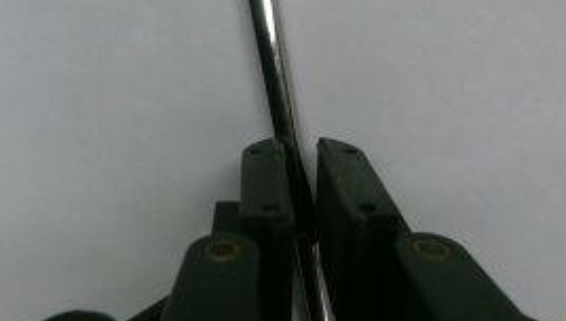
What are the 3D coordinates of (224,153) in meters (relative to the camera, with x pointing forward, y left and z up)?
(0.111, 0.014, 0.002)

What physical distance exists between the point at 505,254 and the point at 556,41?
0.182 ft

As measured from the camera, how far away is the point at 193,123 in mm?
110

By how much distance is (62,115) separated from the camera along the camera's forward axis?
0.107m

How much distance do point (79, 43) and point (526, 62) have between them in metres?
0.111

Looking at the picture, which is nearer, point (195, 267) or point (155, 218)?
point (195, 267)

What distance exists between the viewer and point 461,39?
115 millimetres

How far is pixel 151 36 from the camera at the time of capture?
0.355 feet

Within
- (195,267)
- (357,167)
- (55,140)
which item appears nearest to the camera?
(195,267)

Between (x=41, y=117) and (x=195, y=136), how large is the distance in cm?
3.7

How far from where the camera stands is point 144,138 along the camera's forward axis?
4.29 inches

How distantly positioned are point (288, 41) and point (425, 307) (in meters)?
0.073

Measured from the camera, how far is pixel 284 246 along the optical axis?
0.237 feet

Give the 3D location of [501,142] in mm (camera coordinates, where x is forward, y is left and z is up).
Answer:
(117, -55, 5)

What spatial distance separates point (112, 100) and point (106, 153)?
0.042 feet

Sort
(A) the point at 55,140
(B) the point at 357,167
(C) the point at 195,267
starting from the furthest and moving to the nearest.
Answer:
(A) the point at 55,140 → (B) the point at 357,167 → (C) the point at 195,267

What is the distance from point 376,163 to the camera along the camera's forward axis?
0.375 ft

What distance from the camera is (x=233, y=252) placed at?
67 mm

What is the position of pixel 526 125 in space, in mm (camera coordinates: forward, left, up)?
(117, -61, 9)

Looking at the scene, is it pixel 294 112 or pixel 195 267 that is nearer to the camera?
pixel 195 267

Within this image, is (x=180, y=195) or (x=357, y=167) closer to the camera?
(x=357, y=167)

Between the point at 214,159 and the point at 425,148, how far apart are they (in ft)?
0.171

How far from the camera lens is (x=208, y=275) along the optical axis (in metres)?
0.062
